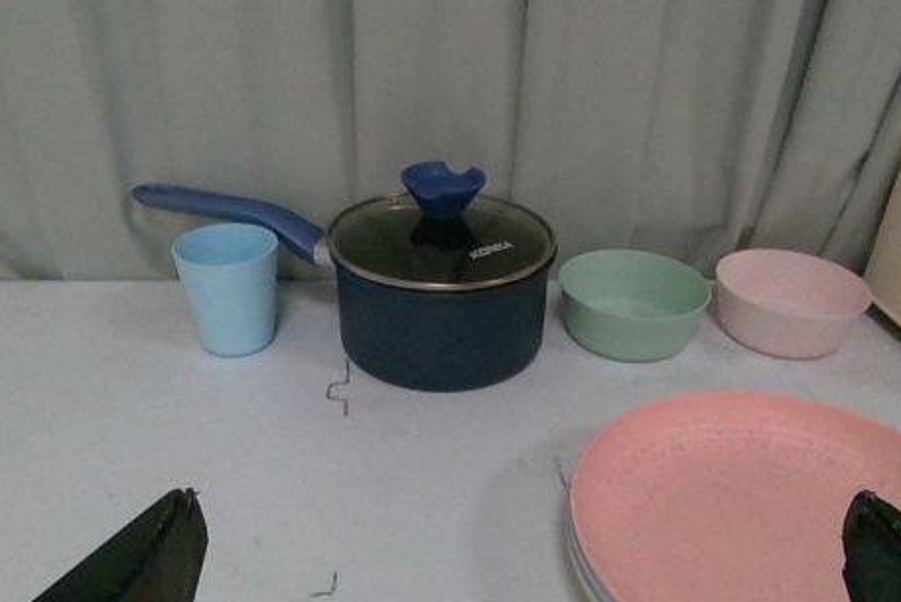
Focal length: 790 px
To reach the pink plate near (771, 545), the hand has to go right.
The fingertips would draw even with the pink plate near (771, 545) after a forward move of 234 mm.
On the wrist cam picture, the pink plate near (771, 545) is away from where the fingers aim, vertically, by 245 mm down.
